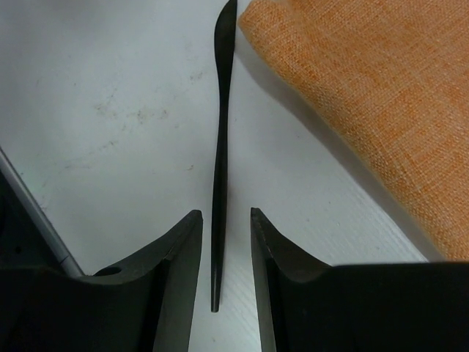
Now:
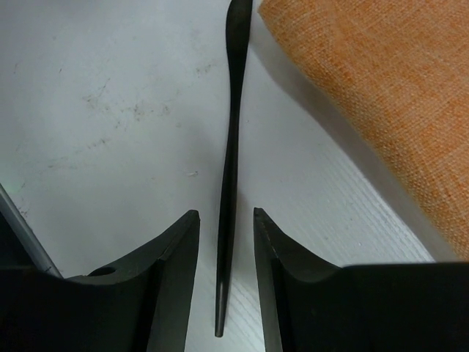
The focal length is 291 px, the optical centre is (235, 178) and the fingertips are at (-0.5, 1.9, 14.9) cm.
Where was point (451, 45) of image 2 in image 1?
[404, 44]
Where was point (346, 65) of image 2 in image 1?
[310, 65]
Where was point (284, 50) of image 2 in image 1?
[260, 55]
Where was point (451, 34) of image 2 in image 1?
[405, 35]
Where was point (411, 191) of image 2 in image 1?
[374, 170]
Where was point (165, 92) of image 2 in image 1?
[164, 98]
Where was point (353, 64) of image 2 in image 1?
[317, 63]
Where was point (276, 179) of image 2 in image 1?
[262, 169]
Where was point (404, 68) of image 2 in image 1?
[362, 65]
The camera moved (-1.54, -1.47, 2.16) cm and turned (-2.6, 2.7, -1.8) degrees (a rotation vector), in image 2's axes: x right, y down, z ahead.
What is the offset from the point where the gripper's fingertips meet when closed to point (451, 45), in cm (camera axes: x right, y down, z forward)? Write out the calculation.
Match in image 1: (404, 44)
Lens distortion: small
With the camera's turn undone = (404, 44) rotated by (2.6, -2.7, 1.8) degrees = (394, 37)
Parallax in x = 394 - 451 = -57 px
Pixels from centre = 394 - 235 = 159 px
Depth = (focal length * move right - pixels from centre * move ahead) / parallax = (291 * (-1.54) - 159 * 2.16) / (-57) = (-448.14 - 343.44) / (-57) = -791.58 / (-57) = 13.9 cm
Right of the camera = (x - centre x) * depth / focal length = (451 - 235) * 13.9 / 291 = 10.3 cm
Down from the camera = (y - centre y) * depth / focal length = (45 - 178) * 13.9 / 291 = -6.4 cm
From the fingertips = (right, down, depth) - fingertips = (10.3, -6.4, 13.9) - (-0.5, 1.9, 14.9) = (10.8, -8.3, -1.0) cm
Between the fingers? no
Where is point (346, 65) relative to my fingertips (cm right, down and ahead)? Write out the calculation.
Match in image 1: (310, 65)
Lens distortion: small
With the camera's turn undone = (310, 65) rotated by (2.6, -2.7, 1.8) degrees = (301, 53)
Parallax in x = 301 - 346 = -45 px
Pixels from centre = 301 - 235 = 66 px
Depth = (focal length * move right - pixels from centre * move ahead) / parallax = (291 * (-1.54) - 66 * 2.16) / (-45) = (-448.14 - 142.56) / (-45) = -590.7 / (-45) = 13.1 cm
Right of the camera = (x - centre x) * depth / focal length = (346 - 235) * 13.1 / 291 = 5.0 cm
Down from the camera = (y - centre y) * depth / focal length = (65 - 178) * 13.1 / 291 = -5.1 cm
From the fingertips = (right, down, depth) - fingertips = (5.0, -5.1, 13.1) - (-0.5, 1.9, 14.9) = (5.5, -7.0, -1.8) cm
Between the fingers? no
